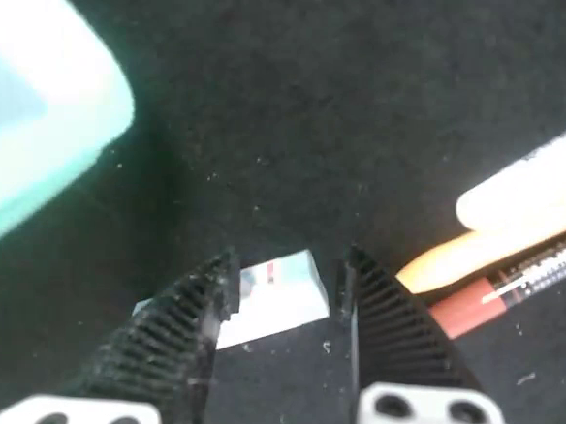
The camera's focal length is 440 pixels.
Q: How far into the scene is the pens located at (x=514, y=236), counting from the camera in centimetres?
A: Estimated at 13.0 centimeters.
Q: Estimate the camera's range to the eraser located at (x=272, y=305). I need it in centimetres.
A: 13.7 centimeters, roughly.
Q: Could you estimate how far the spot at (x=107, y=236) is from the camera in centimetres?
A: About 13.8 centimeters.
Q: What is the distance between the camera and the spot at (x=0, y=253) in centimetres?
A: The camera is 14.0 centimeters from the spot at (x=0, y=253).
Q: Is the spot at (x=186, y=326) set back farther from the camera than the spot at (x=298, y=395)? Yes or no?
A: No
